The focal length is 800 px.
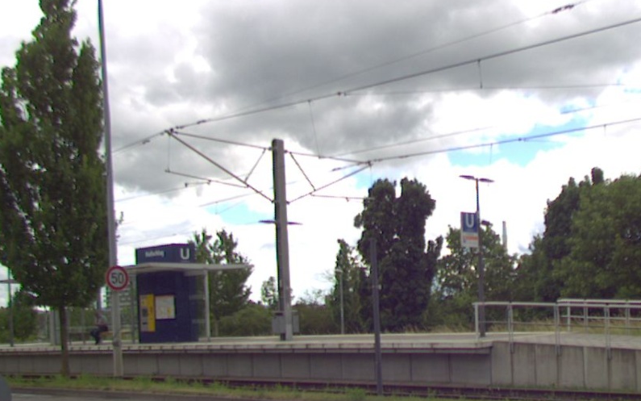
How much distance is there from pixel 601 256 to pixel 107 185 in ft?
89.0

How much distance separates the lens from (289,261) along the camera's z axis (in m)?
26.5

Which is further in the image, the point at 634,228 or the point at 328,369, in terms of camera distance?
the point at 634,228

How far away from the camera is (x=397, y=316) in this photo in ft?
167

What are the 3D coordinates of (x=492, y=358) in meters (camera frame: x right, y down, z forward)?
(4.07, 3.61, 18.55)

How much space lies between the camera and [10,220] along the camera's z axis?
20829 mm

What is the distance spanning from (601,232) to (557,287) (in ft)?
23.4

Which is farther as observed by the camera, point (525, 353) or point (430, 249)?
point (430, 249)

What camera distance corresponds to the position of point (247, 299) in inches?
1915

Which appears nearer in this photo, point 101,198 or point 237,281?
point 101,198

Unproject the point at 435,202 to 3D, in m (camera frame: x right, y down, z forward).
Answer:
(7.65, 0.08, 53.13)

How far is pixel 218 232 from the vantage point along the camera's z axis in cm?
4989

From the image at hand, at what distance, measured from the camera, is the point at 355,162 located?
1156 inches

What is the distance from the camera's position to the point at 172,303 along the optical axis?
29.8m

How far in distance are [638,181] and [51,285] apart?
1119 inches

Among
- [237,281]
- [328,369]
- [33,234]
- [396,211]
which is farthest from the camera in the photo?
[396,211]

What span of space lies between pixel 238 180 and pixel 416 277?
28122 millimetres

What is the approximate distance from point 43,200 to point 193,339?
10810mm

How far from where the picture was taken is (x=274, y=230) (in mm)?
26515

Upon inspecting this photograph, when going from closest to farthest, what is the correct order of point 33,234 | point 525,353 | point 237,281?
point 525,353 < point 33,234 < point 237,281

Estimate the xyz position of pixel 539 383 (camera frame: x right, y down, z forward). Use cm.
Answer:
(501, 403, 1767)

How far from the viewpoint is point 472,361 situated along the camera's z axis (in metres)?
19.0

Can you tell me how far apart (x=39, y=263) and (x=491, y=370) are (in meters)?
11.5
